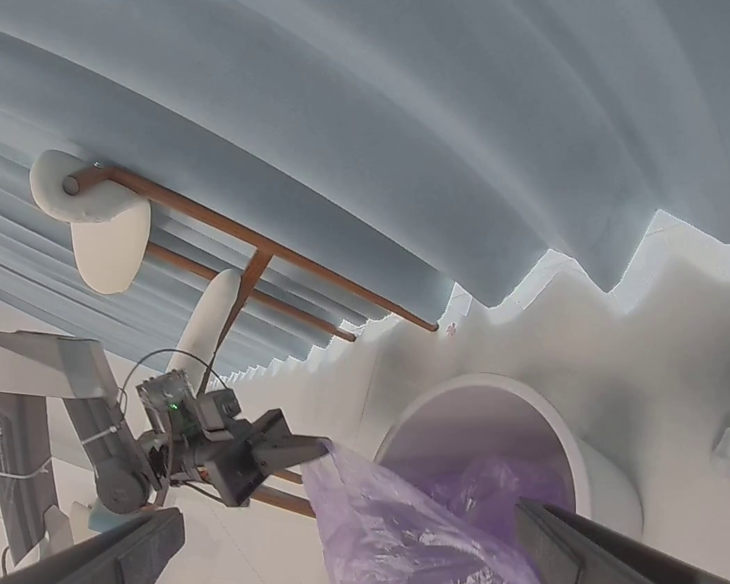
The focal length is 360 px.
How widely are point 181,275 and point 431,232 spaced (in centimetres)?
66.6

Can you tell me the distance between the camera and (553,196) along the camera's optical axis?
357 mm

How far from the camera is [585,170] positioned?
360 millimetres

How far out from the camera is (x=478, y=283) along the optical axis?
584mm

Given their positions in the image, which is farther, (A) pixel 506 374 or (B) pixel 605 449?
(A) pixel 506 374

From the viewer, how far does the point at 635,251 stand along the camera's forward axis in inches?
16.62

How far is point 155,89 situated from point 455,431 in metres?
0.509

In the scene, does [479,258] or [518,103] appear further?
[479,258]

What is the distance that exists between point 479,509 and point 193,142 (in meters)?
0.595

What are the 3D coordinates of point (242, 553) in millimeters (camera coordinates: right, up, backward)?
(-414, -872, -979)

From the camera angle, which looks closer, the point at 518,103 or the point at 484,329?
the point at 518,103

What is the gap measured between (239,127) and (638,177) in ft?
1.595

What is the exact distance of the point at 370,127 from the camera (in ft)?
1.410

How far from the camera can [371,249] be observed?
63.7cm

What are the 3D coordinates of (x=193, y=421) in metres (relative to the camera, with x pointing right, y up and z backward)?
(-0.173, -0.127, -0.324)

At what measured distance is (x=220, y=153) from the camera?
518 mm

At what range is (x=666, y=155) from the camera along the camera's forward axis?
0.295m

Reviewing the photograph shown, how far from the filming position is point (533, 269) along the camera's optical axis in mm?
590

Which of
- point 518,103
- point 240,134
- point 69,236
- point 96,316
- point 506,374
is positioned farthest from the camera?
point 96,316

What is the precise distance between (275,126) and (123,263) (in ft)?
1.856

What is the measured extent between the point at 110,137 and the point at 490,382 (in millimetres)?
613

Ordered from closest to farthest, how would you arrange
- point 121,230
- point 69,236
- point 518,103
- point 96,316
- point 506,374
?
1. point 518,103
2. point 506,374
3. point 121,230
4. point 69,236
5. point 96,316

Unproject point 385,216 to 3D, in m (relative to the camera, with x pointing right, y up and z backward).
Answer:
(0.028, 0.103, -0.493)
